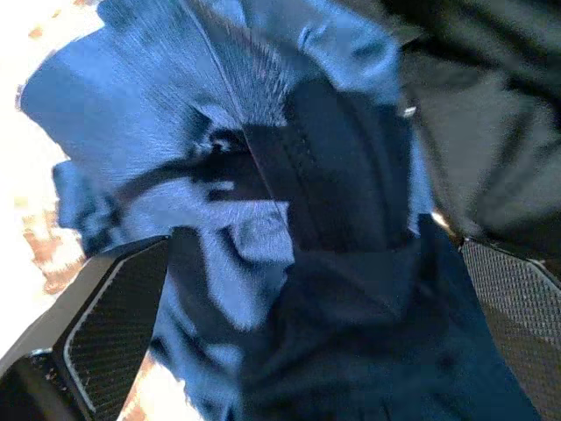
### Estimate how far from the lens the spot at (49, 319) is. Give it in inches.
2.6in

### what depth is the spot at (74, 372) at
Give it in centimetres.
6.5cm

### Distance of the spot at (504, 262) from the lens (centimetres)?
8.9cm

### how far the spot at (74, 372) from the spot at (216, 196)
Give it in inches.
3.1in

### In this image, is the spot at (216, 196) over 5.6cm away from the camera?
yes

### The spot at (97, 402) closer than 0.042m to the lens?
no

